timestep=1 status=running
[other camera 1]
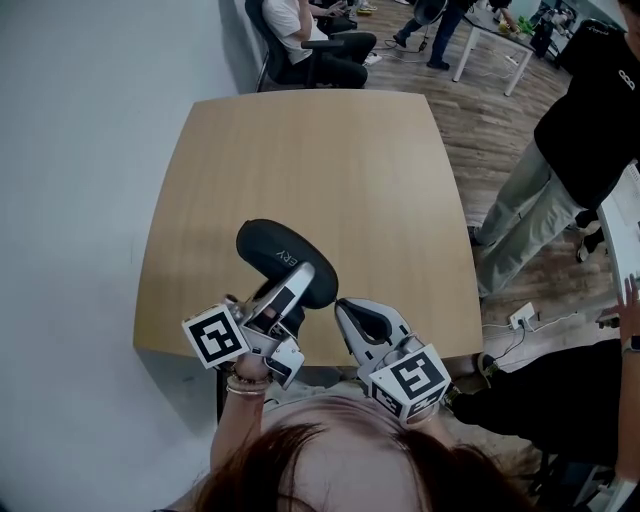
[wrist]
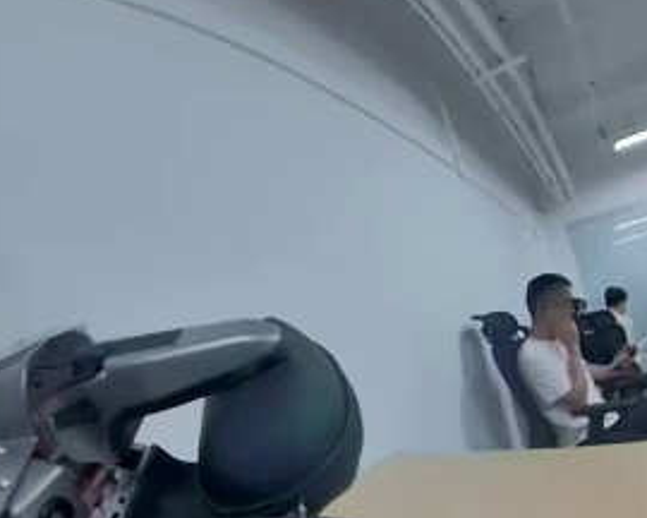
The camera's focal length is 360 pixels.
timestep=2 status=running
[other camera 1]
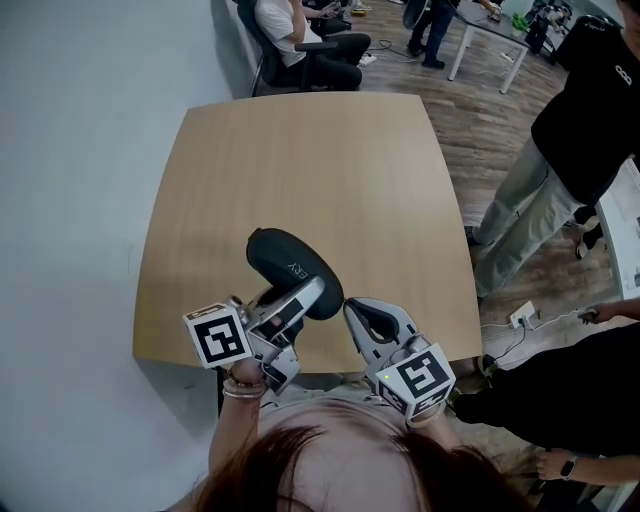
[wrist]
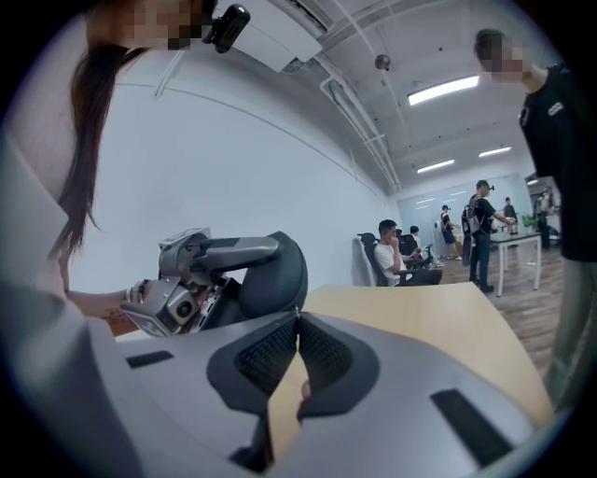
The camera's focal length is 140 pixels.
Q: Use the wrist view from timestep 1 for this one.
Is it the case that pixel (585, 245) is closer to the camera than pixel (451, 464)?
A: No
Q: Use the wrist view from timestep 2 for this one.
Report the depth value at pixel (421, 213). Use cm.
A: Around 364cm
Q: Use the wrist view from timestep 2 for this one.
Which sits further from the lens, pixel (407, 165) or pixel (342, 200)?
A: Pixel (407, 165)
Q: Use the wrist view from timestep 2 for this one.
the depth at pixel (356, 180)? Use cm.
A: Around 218cm
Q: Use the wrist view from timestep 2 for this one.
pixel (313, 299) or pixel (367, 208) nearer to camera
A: Pixel (313, 299)
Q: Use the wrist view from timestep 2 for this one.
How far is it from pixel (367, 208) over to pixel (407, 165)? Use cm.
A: Around 354cm
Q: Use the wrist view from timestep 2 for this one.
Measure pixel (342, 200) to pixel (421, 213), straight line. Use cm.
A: Around 392cm
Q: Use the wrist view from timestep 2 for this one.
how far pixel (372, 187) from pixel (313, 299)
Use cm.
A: Around 305cm
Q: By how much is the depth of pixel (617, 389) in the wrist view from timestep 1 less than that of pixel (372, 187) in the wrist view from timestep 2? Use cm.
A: 151cm
